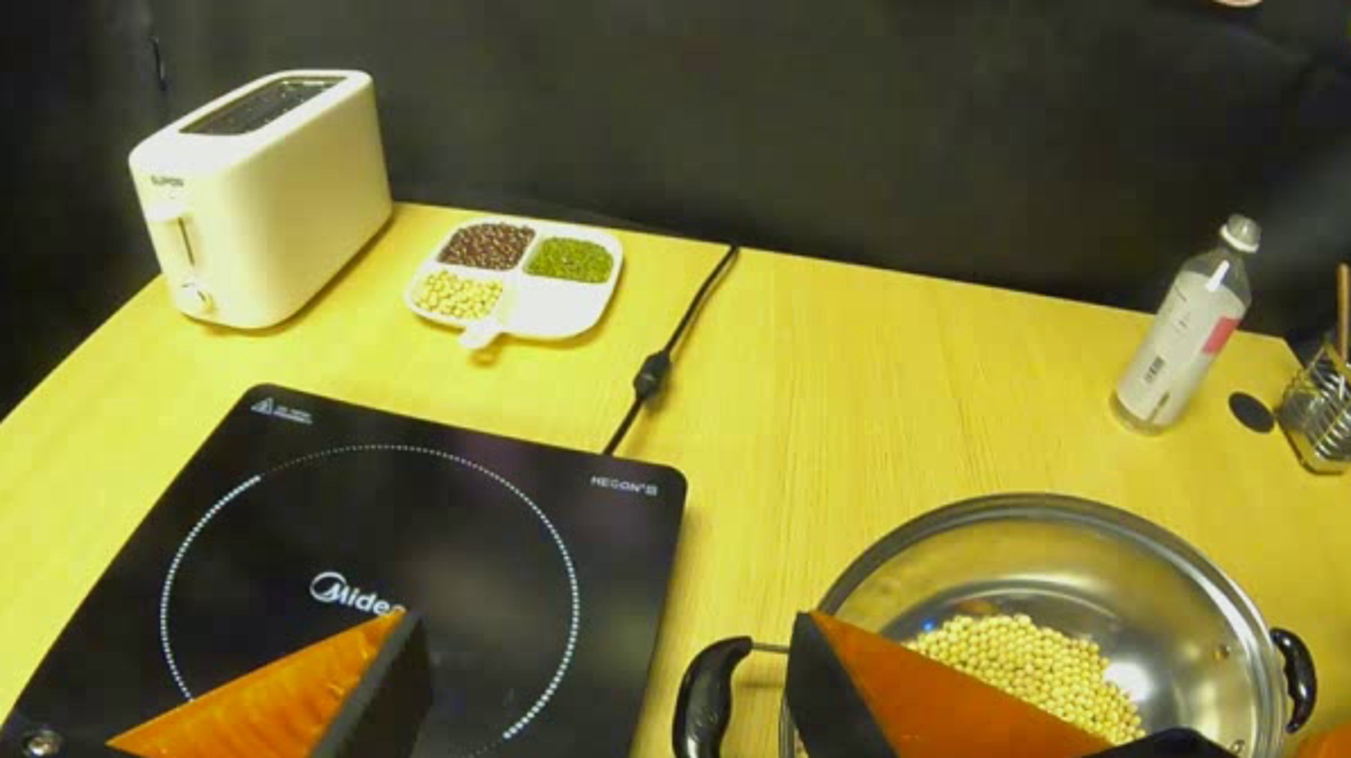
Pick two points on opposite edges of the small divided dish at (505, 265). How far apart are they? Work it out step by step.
Real size ≈ 15.9 cm
Edges: (421, 263), (611, 290)
Size in pixels = √((611 − 421)² + (290 − 263)²) = 192 px
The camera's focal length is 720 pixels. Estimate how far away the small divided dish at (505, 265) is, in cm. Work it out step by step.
Distance from the camera = focal length × real size ÷ size in pixels = 720 × 15.9 ÷ 192 = 59.6 cm
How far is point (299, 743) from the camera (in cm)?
8.8
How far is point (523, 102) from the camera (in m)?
0.595
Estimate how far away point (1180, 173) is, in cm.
45.7
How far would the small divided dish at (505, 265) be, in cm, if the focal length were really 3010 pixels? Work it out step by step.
Distance from the camera = focal length × real size ÷ size in pixels = 3010 × 15.9 ÷ 192 = 249.3 cm
